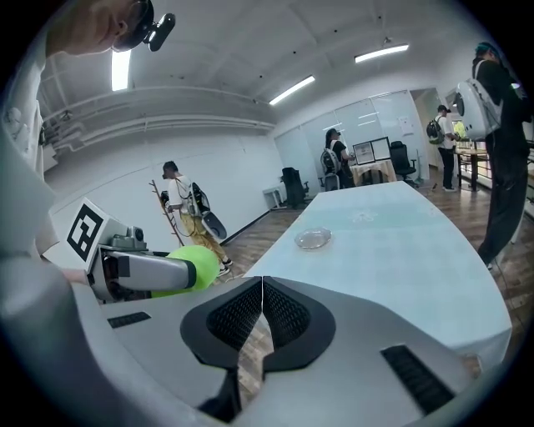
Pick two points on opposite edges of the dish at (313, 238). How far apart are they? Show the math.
True span ~ 15.8 cm
Edges: (294, 238), (330, 238)
Span in pixels = 330 - 294 = 36 px
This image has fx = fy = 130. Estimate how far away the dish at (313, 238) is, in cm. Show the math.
Distance = focal length * true span / span in pixels = 130 * 15.8 / 36 = 57.1 cm
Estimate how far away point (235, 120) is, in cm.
260.0
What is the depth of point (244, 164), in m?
3.371
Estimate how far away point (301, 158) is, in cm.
385.7
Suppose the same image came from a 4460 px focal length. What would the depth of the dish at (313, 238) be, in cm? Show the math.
Distance = focal length * true span / span in pixels = 4460 * 15.8 / 36 = 1957.4 cm
